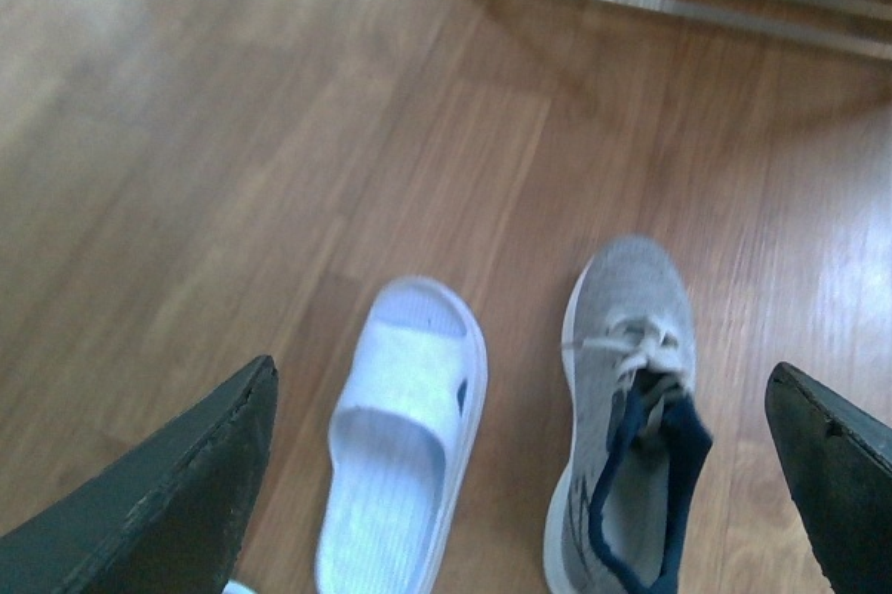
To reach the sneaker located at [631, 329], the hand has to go right.
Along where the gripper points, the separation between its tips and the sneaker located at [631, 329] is 24.5 cm.
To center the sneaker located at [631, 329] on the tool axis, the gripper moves 9.9 cm right and 18.2 cm down.
